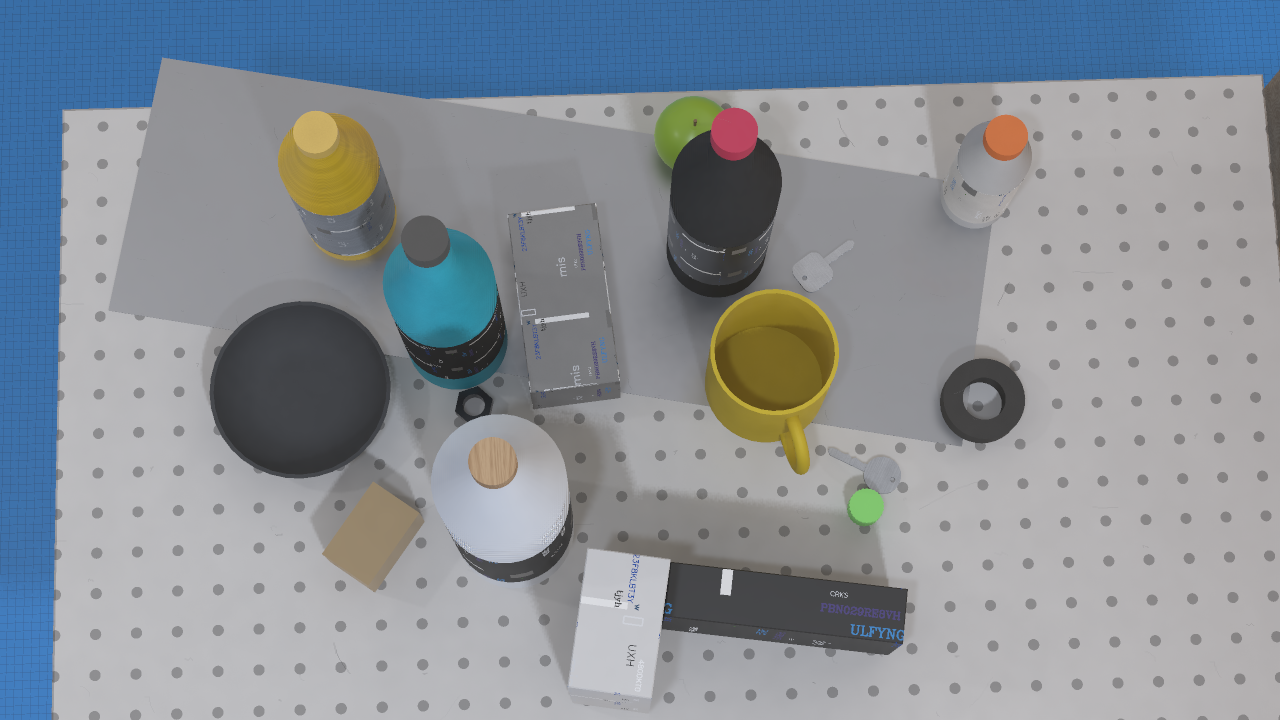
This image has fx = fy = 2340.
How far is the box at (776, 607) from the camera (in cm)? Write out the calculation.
Physical size: about 16.7 cm
Edges: (666, 595), (904, 622)
Size in the image = sqrt((904 - 666)^2 + (622 - 595)^2) = 240 px
Depth = focal length * physical size / size in the image = 2340 * 16.7 / 240 = 162.8 cm
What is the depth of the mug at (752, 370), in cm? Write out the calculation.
Physical size: about 9.2 cm
Edges: (708, 358), (826, 391)
Size in the image = sqrt((826 - 708)^2 + (391 - 358)^2) = 123 px
Depth = focal length * physical size / size in the image = 2340 * 9.2 / 123 = 175.0 cm
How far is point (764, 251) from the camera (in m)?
1.72
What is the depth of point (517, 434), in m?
1.49
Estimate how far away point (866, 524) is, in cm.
173.6
